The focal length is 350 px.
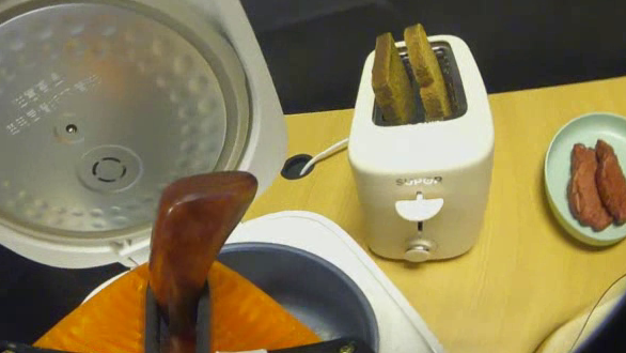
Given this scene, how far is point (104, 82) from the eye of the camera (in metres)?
0.14

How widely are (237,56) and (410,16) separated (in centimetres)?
40.6

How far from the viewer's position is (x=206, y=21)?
0.15m

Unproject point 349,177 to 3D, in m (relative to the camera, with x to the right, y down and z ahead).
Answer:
(0.052, 0.002, 0.482)

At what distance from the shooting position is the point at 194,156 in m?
0.20

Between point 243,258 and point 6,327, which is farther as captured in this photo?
point 6,327

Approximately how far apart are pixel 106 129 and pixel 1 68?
0.234 feet

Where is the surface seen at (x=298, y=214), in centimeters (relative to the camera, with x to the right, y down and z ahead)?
(-1.0, 3.2, 26.1)

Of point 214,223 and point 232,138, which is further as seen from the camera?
point 232,138

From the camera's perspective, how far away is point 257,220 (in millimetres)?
268

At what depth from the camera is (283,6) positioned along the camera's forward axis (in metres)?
0.48

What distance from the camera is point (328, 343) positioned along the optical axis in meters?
0.08

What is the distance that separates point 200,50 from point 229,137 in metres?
0.07

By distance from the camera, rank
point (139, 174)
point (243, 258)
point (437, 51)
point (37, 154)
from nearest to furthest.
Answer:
point (37, 154) < point (139, 174) < point (243, 258) < point (437, 51)

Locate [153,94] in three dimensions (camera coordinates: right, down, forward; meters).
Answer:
(-0.084, -0.049, 0.164)

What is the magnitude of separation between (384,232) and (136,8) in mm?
296

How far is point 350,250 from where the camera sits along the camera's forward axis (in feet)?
0.74

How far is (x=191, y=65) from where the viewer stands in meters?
0.17

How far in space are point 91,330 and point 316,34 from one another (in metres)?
0.53

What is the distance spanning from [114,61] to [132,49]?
12 mm

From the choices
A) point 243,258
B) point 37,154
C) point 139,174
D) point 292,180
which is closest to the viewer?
point 37,154

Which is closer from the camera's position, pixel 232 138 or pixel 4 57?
pixel 4 57

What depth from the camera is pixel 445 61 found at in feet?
1.14
